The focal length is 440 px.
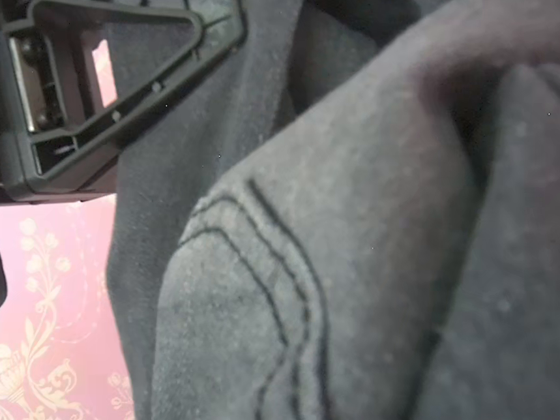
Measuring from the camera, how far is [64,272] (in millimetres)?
617

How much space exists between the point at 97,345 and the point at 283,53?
2.129ft

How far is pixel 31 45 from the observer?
0.420 ft

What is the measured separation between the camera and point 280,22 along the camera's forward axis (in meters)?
0.14

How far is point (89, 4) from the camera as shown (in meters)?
0.13

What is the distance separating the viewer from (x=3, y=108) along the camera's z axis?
4.90 inches

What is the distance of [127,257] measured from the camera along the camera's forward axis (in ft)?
0.42

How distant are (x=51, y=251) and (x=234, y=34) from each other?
581 millimetres

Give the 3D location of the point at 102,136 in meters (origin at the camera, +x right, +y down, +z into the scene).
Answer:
(-0.055, -0.021, 0.129)

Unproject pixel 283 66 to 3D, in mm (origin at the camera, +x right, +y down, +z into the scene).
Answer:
(-1, -37, 131)

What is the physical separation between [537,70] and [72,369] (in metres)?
0.70

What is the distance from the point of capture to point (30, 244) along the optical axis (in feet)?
1.91

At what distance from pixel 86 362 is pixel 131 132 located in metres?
0.62

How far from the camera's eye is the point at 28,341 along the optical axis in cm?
58.3

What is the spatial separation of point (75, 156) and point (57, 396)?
2.081 ft

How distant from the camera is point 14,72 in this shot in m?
0.12

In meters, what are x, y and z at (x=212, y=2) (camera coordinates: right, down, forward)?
(-0.022, -0.059, 0.139)
